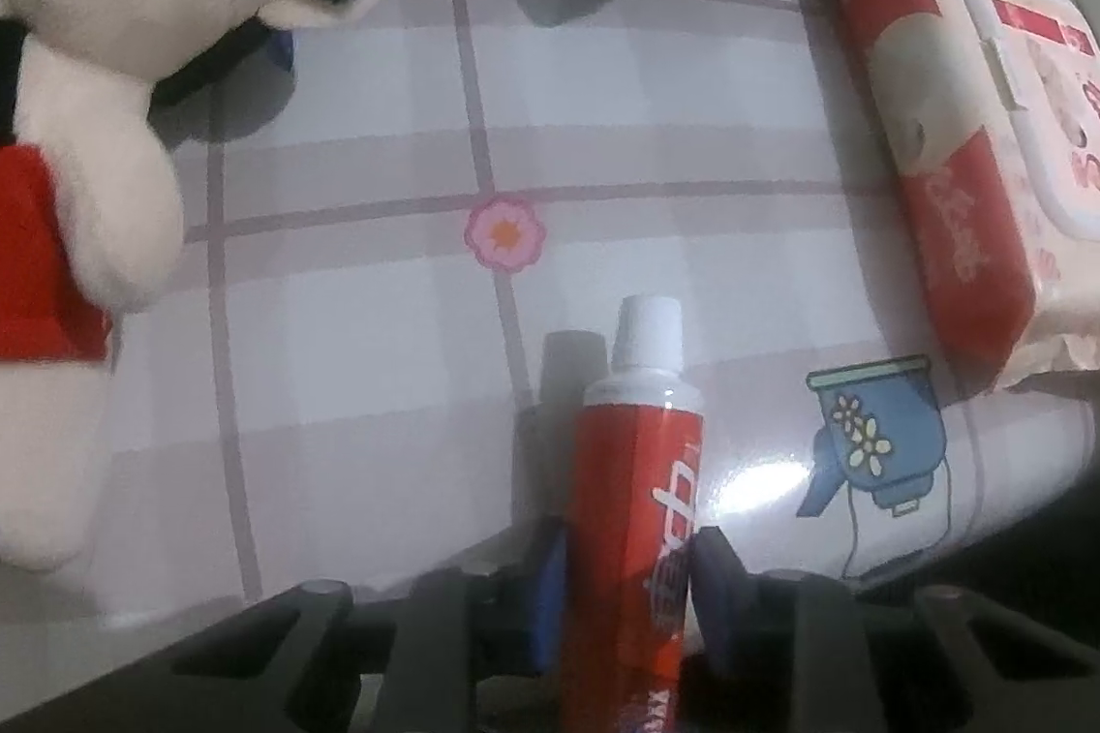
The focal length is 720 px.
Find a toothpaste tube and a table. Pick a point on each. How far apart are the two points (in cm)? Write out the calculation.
Toothpaste tube: pixel (635, 505), depth: about 13.6 cm
Table: pixel (352, 254), depth: about 16.8 cm
Difference in the image plane: about 8.8 cm
Depth difference = 16.8 - 13.6 = 3.2 cm
Straight-line distance = sqrt(difference in the image plane^2 + depth difference^2) = sqrt(8.8^2 + 3.2^2) = 9.4 cm
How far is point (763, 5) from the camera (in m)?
0.240
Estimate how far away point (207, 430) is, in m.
0.145
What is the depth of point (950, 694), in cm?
6.9
